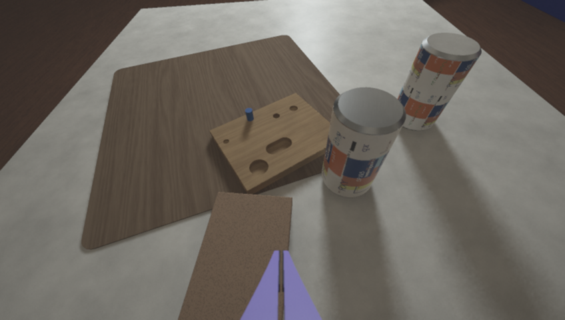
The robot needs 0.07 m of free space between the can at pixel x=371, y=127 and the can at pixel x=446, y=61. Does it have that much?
Yep.
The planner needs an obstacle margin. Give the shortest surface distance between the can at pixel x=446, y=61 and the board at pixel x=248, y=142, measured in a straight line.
About 0.10 m.
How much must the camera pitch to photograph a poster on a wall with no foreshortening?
About 53 degrees.
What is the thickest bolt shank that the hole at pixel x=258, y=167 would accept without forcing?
About 0.03 m.
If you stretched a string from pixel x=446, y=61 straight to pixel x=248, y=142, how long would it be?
About 0.27 m.
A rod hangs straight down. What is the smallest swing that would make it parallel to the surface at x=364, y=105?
About 90 degrees.
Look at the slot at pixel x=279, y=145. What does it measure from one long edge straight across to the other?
About 0.02 m.
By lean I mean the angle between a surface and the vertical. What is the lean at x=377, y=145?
About 0 degrees.
